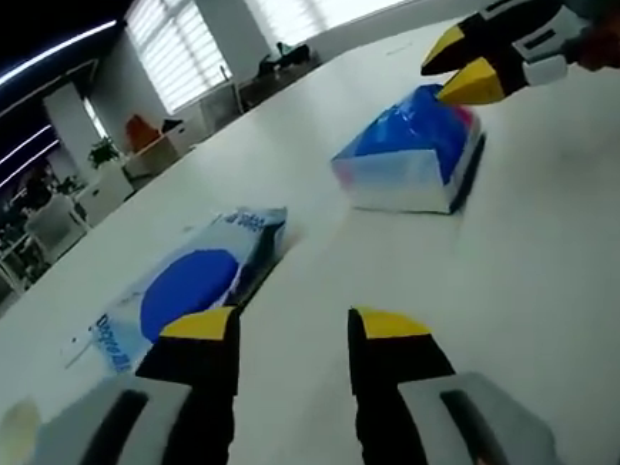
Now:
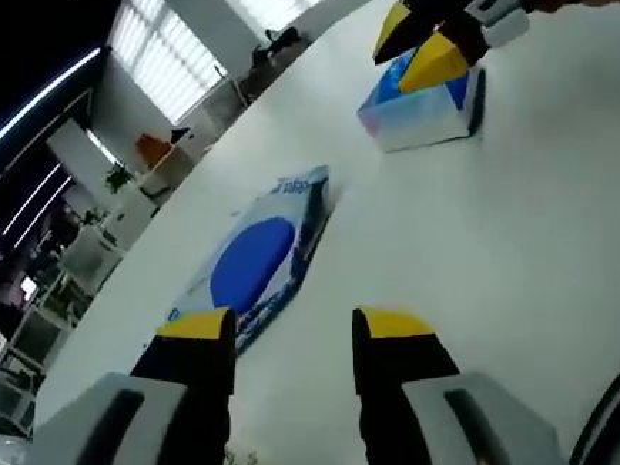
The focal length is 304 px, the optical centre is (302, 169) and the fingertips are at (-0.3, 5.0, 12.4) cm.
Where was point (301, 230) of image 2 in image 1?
[242, 271]
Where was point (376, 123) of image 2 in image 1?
[350, 176]
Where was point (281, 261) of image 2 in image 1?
[216, 299]
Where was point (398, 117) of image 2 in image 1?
[375, 175]
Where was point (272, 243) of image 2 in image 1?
[213, 275]
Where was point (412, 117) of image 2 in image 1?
[390, 179]
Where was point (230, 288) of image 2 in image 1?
[161, 311]
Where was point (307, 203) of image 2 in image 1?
[256, 244]
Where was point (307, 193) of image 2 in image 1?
[259, 233]
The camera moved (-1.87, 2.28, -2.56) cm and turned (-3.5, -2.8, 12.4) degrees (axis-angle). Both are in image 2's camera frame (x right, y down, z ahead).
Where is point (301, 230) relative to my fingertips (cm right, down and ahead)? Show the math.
Same point in image 1: (242, 271)
Lens distortion: too large to triangulate
Depth: about 26.3 cm
Right of the camera = (x - centre x) * depth / focal length = (301 - 302) * 26.3 / 304 = -0.1 cm
Down from the camera = (y - centre y) * depth / focal length = (230 - 169) * 26.3 / 304 = 5.3 cm
From the fingertips = (right, down, depth) - fingertips = (-0.1, 5.3, 26.3) - (-0.3, 5.0, 12.4) = (0.2, 0.3, 13.9) cm
Would the fingertips close on that exact spot? no
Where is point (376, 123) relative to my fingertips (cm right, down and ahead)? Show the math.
Same point in image 1: (350, 176)
Lens distortion: too large to triangulate
Depth: about 27.7 cm
Right of the camera: about 7.0 cm
Down from the camera: about -4.4 cm
From the fingertips = (right, down, depth) - fingertips = (7.0, -4.4, 27.7) - (-0.3, 5.0, 12.4) = (7.3, -9.4, 15.3) cm
Would the fingertips close on that exact spot? no
